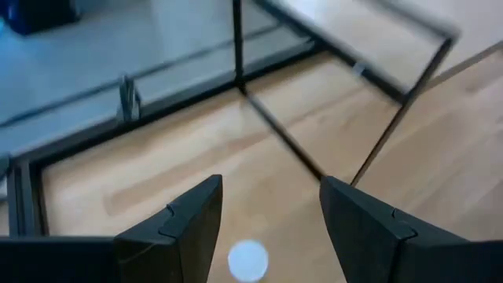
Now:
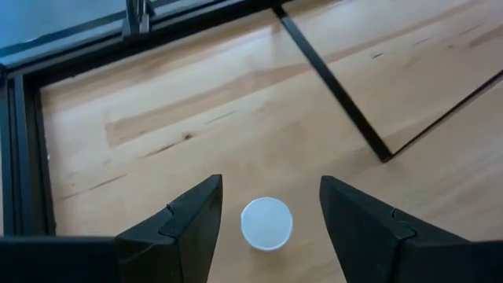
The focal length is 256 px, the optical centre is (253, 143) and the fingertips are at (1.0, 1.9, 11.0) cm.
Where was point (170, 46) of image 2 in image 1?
[156, 127]
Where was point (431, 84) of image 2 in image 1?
[365, 138]
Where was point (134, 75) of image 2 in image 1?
[125, 153]
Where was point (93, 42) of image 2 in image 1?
[91, 128]
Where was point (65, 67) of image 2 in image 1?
[66, 151]
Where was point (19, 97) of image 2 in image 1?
[25, 182]
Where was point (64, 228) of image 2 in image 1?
out of view
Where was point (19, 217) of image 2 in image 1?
out of view
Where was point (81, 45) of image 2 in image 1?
[80, 132]
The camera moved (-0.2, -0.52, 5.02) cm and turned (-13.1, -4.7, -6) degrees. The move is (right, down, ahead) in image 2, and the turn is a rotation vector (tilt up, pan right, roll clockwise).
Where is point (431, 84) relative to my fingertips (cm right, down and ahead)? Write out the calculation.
Same point in image 1: (365, 138)
Lens distortion: small
With the camera's turn undone = (365, 138) rotated by (13.1, 4.7, 6) degrees = (398, 91)
Disparity in x = 398 − 431 = -33 px
Pixels from centre = 398 − 253 = 145 px
Depth = (focal length × move right − pixels from centre × move ahead) / disparity = (256 × (-0.2) − 145 × 5.02) / (-33) = (-51.2 − 727.9) / (-33) = -779.1 / (-33) = 23.6 cm
Right of the camera ≈ 16.7 cm
Down from the camera ≈ -5.5 cm
From the fingertips = (right, down, depth) − fingertips = (16.7, -5.5, 23.6) − (1.0, 1.9, 11.0) = (15.7, -7.4, 12.6) cm
Between the fingers? no
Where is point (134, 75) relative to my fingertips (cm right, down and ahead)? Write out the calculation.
Same point in image 1: (125, 153)
Lens distortion: small, but the shift is too small to rely on once the turn is undone
Depth by eye ≈ 25.0 cm
Right of the camera ≈ -11.8 cm
Down from the camera ≈ -6.7 cm
From the fingertips = (right, down, depth) − fingertips = (-11.8, -6.7, 25.0) − (1.0, 1.9, 11.0) = (-12.8, -8.6, 14.0) cm
Between the fingers? no
